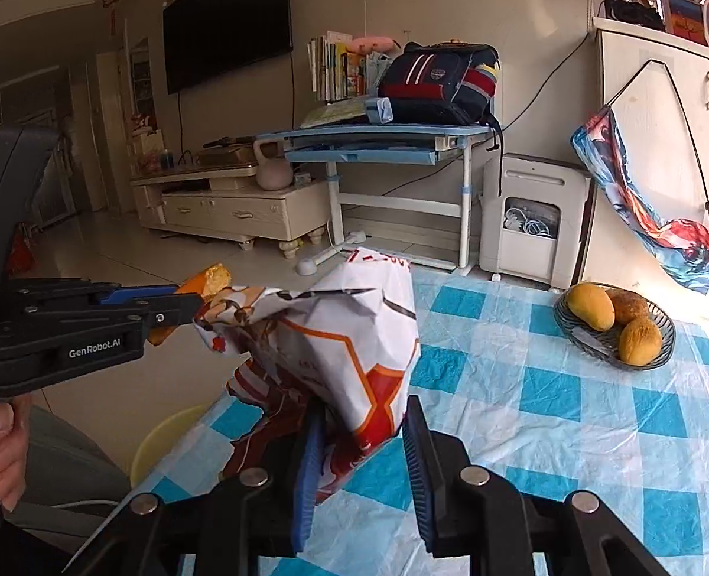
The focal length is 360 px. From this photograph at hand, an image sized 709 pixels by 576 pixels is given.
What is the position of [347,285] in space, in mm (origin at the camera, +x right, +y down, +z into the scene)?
(-2, -1, 101)

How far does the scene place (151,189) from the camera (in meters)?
2.144

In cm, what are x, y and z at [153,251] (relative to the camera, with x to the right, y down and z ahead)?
(-123.0, -24.7, 198.7)

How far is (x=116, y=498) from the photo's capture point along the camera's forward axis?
451mm

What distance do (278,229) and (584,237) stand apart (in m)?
1.222

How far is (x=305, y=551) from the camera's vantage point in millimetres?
170

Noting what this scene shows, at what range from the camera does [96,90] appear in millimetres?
2788

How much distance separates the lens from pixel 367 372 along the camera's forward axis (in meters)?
0.094

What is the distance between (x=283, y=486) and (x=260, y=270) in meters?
1.543

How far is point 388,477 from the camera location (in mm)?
216

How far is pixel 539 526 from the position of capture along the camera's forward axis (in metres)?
0.058

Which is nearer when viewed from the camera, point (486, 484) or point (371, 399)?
point (486, 484)

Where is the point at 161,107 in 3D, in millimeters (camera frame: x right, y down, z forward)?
(-1510, -1444, 2306)

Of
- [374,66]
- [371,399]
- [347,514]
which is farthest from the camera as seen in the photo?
[374,66]

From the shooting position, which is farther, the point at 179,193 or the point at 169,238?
the point at 169,238

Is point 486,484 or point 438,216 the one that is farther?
point 438,216

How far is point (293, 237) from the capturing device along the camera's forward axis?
1.565 m

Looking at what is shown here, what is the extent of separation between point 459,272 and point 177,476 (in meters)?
1.244

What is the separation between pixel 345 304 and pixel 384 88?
108.8 cm

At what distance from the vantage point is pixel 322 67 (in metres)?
1.298

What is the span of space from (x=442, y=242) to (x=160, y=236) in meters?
1.850

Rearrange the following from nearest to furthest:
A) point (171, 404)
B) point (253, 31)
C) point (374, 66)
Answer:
point (171, 404) → point (374, 66) → point (253, 31)

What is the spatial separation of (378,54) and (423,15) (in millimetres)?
263
